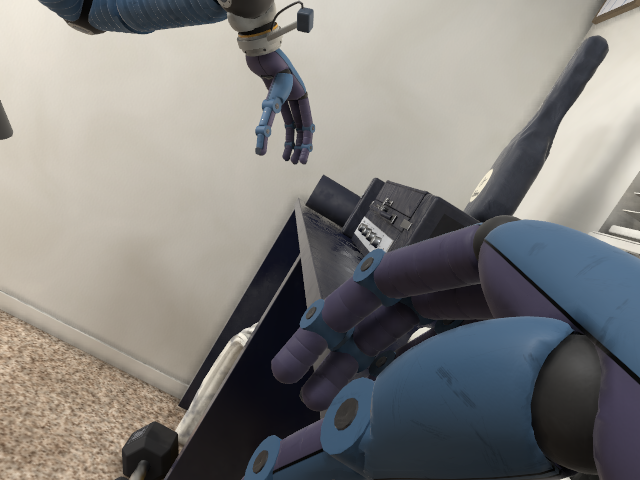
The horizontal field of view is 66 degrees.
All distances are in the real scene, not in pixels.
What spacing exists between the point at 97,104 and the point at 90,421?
3.261 ft

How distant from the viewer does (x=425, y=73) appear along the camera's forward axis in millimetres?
1654

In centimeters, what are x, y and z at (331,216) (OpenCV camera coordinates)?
(3.4, -7.0, 146.7)

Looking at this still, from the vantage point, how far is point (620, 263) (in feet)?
0.297

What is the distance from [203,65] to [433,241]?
1616mm

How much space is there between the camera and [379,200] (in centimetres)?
123.1

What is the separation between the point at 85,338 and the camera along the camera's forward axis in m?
1.730

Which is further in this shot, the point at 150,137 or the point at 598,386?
the point at 150,137

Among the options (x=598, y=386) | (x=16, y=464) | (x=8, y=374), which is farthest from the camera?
(x=8, y=374)

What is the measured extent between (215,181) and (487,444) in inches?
65.02

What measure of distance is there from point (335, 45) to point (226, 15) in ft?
3.189

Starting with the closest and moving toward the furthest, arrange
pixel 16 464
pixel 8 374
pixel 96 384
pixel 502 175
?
pixel 502 175
pixel 16 464
pixel 8 374
pixel 96 384

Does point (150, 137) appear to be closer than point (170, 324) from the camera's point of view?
Yes

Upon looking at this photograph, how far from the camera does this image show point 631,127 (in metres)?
1.165

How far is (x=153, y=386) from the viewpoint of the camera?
178.0 cm

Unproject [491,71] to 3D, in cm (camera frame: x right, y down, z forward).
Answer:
(58.4, -57.4, 166.7)

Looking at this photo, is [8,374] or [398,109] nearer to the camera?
[8,374]

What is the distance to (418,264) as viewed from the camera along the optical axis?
0.504ft

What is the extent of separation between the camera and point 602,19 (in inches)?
62.66

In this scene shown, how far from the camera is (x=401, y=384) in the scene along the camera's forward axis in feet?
0.328

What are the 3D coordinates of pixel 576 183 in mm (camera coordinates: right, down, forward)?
(655, -144, 1250)

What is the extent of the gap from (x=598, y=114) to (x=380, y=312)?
4.589 feet
